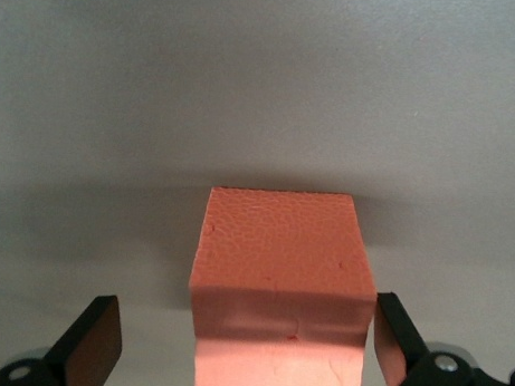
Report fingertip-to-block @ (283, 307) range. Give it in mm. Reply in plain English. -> The gap between the jaw tips and the block @ (283, 307) is about 34 mm.
